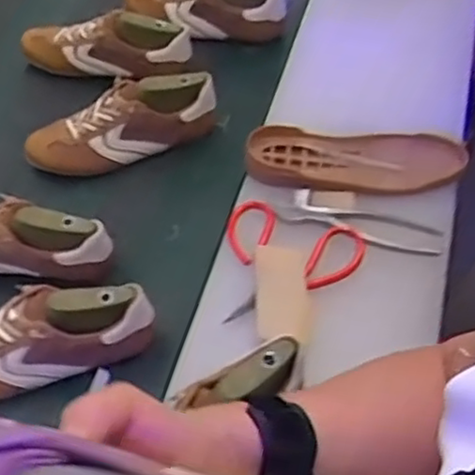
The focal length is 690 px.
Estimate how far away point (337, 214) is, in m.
0.77
